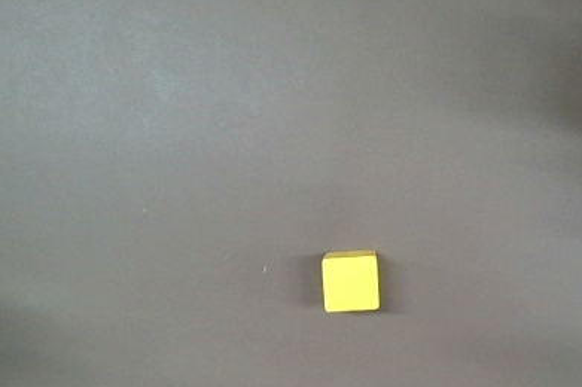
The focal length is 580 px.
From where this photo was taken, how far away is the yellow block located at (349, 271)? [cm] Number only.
51.8

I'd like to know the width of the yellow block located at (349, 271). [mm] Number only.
48

